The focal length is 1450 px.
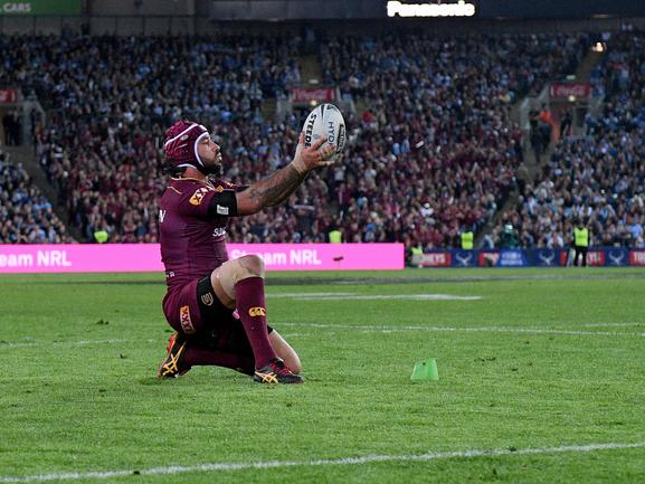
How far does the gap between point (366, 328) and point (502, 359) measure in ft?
17.2

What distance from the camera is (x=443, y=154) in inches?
2252

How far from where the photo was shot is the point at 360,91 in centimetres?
6124

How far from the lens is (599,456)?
24.7 ft

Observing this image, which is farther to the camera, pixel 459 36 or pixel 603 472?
pixel 459 36

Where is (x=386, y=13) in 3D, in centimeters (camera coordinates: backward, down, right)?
(-6225, -981, 274)

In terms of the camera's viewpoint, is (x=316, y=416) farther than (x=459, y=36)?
No

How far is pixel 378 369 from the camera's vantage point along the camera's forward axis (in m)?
12.7

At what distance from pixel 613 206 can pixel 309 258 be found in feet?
43.9

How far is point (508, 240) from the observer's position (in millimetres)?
53347

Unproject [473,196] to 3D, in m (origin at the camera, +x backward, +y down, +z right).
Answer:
(-55.21, -1.75, 5.75)

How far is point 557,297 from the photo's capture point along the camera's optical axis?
27496 mm

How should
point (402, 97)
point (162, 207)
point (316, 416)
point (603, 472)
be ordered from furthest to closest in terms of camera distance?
point (402, 97) → point (162, 207) → point (316, 416) → point (603, 472)

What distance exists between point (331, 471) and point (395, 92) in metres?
54.4

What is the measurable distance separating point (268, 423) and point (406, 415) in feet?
3.09

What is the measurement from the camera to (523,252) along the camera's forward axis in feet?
176

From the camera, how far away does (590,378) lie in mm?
11763

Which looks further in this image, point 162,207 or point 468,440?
point 162,207

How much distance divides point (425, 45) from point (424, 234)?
14.4m

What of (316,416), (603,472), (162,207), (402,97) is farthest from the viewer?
(402,97)

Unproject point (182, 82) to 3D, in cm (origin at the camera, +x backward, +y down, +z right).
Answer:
(-5961, -659, -576)

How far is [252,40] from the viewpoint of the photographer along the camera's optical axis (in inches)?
2521

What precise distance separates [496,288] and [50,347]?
1768cm
